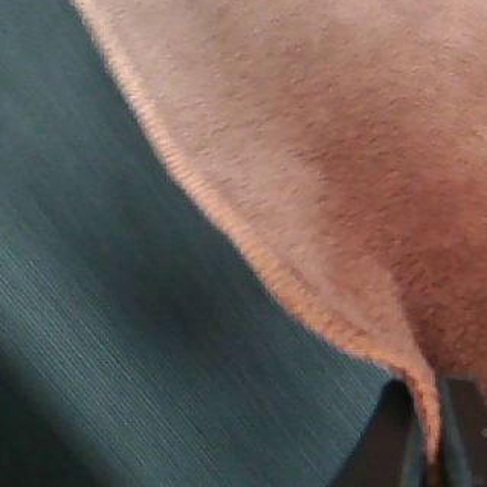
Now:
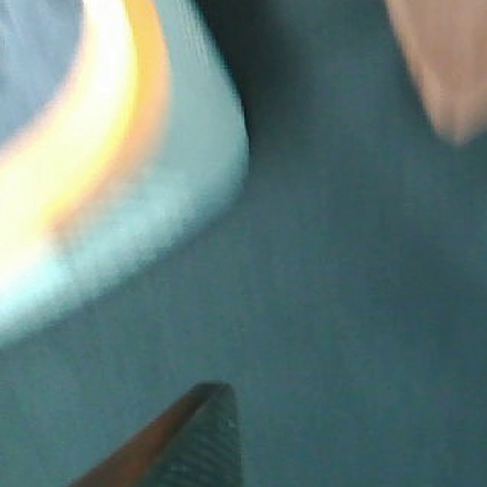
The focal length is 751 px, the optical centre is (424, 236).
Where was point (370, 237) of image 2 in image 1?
out of view
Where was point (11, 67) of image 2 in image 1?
out of view
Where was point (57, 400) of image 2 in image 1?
out of view
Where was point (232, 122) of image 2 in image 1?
out of view
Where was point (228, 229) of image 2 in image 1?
out of view
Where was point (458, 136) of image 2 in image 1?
out of view
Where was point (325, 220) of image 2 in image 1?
out of view
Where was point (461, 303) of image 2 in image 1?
out of view
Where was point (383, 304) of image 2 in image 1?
out of view
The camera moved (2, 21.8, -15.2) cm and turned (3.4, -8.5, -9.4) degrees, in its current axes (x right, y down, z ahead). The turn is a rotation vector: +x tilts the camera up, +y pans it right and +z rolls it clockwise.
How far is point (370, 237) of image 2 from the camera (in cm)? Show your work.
In image 1: out of view, so can't triangulate
Depth: about 38.7 cm
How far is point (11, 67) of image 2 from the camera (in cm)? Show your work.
In image 1: out of view, so can't triangulate
Depth: about 39.1 cm
